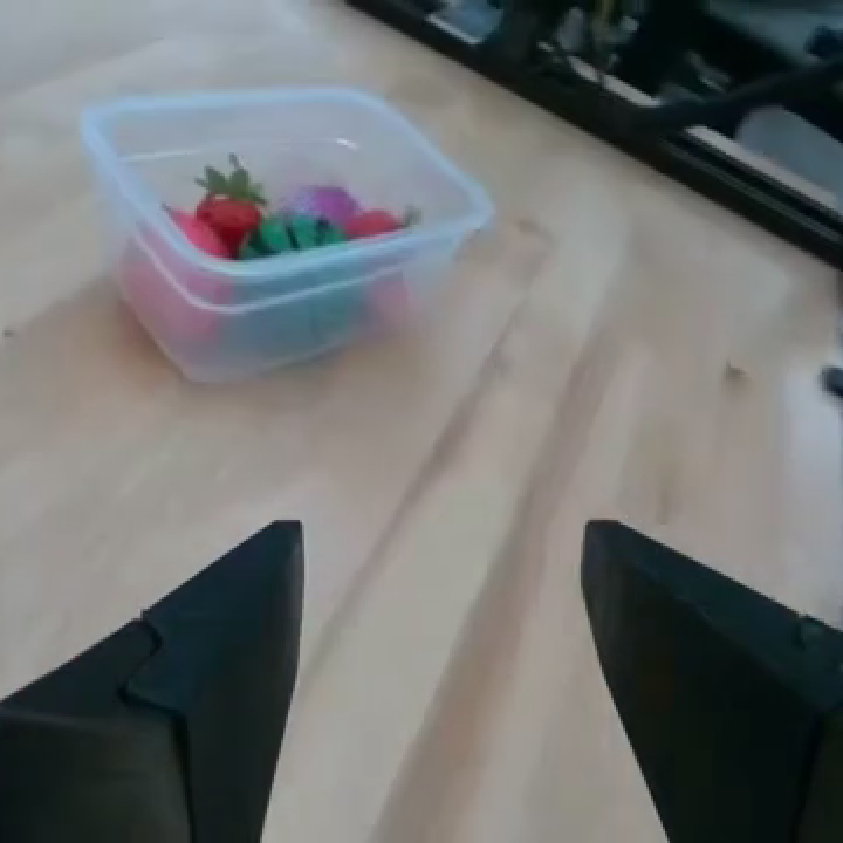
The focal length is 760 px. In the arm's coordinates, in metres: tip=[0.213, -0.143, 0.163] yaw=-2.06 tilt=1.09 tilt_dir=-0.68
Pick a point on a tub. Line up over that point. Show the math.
Tub: at (284, 228)
Spot straight below the gripper: (218, 833)
Offset right in the picture ≈ -0.013 m, after correcting for the viewing angle (in raw pixels, the point is right of the landing spot)
Offset up in the picture ≈ 0.250 m
Picture right, in the arm's axes = (cos(yaw), sin(yaw)) = (cos(-2.06), sin(-2.06)) = (-0.470, -0.883)
Picture up, in the arm's axes = (-sin(yaw), cos(yaw)) = (0.883, -0.470)
Move = offset right · picture right + offset up · picture up = -0.013 · (-0.470, -0.883) + 0.250 · (0.883, -0.470) = (0.227, -0.106) m
Goal = tip + move = (0.213, -0.143) + (0.227, -0.106) = (0.440, -0.249) m
Length of the move = √(0.227² + (-0.106)²) = 0.251 m
Already lined up (within 0.02 m)? 0.251 ≥ 0.02, so no
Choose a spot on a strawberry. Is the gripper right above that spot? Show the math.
Strawberry: at (230, 200)
Spot straight below the gripper: (218, 833)
Offset right in the picture ≈ -0.040 m
Offset up in the picture ≈ 0.267 m
Picture right, in the arm's axes = (cos(yaw), sin(yaw)) = (cos(-2.06), sin(-2.06)) = (-0.470, -0.883)
Picture up, in the arm's axes = (-sin(yaw), cos(yaw)) = (0.883, -0.470)
Move = offset right · picture right + offset up · picture up = -0.040 · (-0.470, -0.883) + 0.267 · (0.883, -0.470) = (0.255, -0.090) m
Goal = tip + move = (0.213, -0.143) + (0.255, -0.090) = (0.468, -0.233) m
Length of the move = √(0.255² + (-0.090)²) = 0.270 m
Lined up (within 0.02 m)? 0.270 ≥ 0.02, so no
